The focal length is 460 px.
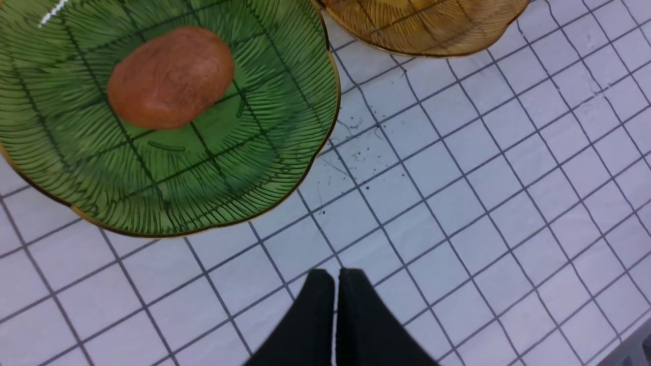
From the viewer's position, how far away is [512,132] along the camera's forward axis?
44.8 cm

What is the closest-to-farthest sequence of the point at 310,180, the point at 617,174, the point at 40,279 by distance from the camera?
the point at 40,279, the point at 310,180, the point at 617,174

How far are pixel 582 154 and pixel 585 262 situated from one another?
0.107m

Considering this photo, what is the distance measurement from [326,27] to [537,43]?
0.225 meters

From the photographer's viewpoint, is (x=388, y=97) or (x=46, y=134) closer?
(x=46, y=134)

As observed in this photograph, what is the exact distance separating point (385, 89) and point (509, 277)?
20.5 centimetres

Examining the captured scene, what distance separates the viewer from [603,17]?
0.508 meters

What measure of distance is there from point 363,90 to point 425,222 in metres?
0.131

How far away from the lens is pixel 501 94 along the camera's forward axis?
0.453 meters

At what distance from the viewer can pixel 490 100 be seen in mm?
448

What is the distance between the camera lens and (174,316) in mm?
340

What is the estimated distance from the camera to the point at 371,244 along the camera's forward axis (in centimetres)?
39.0

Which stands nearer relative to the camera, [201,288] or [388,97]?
[201,288]

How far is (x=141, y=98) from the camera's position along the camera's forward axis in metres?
0.311

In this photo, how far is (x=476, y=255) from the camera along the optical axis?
16.26 inches

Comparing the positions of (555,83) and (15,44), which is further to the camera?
(555,83)

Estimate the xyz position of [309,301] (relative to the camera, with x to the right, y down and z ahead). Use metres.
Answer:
(-0.004, 0.024, 0.096)

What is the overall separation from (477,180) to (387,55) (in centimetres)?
14.3

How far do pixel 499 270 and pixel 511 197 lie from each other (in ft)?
0.232

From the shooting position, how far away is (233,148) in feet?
1.219

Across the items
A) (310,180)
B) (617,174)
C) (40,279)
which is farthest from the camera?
(617,174)

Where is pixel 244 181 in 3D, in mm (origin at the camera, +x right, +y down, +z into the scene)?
(-65, -6, 365)

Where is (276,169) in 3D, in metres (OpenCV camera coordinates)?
(-0.040, -0.015, 0.367)
